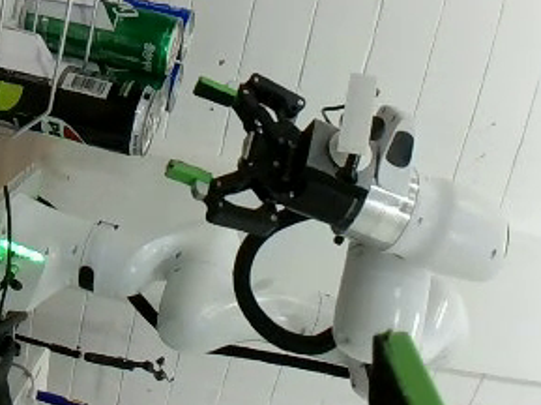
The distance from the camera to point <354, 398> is two hundred forty-seven centimetres.
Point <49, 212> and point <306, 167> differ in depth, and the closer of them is point <306, 167>.
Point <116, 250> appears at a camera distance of one hundred four centimetres.
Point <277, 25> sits two hundred six centimetres from the camera.
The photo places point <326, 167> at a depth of fifty-seven centimetres.
